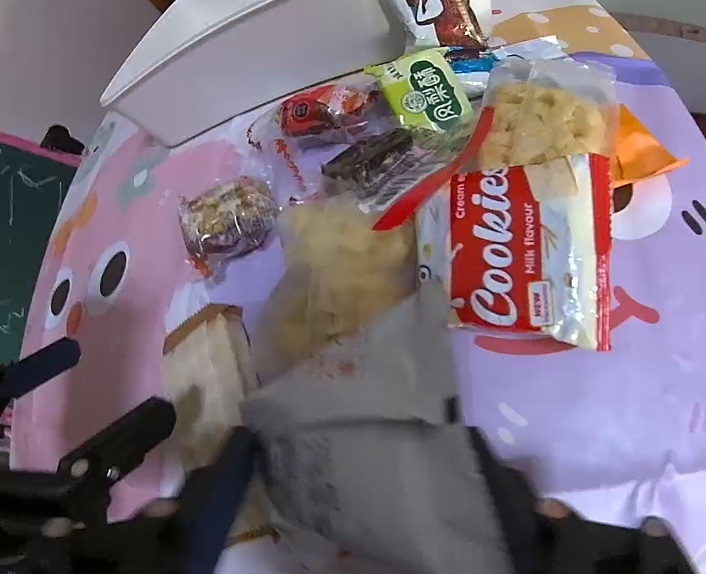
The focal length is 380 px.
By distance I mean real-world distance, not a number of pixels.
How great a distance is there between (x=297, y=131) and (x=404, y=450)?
0.18m

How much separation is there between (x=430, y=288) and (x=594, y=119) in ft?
0.37

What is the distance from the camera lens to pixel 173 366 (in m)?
0.19

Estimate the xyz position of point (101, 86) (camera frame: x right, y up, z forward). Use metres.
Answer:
(-0.802, 0.682, 0.899)

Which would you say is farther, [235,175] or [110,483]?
[235,175]

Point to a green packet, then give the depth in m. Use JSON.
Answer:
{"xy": [428, 93], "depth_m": 0.178}

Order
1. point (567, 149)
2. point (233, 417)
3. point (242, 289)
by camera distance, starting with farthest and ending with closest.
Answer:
point (242, 289), point (233, 417), point (567, 149)

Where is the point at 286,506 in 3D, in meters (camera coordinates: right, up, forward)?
(-0.020, -0.066, 0.099)

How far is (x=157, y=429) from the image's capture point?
0.401ft

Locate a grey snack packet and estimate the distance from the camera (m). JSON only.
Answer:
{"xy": [385, 464], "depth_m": 0.087}

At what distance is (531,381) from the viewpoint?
0.441ft

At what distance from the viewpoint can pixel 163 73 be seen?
0.22 meters

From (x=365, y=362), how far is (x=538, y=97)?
0.14 meters

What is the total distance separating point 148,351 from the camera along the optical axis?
0.720 feet

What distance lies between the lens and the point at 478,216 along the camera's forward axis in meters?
0.13

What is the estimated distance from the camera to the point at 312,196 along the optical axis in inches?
8.27

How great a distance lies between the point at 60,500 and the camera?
76 mm

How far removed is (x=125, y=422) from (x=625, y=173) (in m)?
0.24

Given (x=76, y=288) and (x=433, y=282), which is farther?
(x=76, y=288)
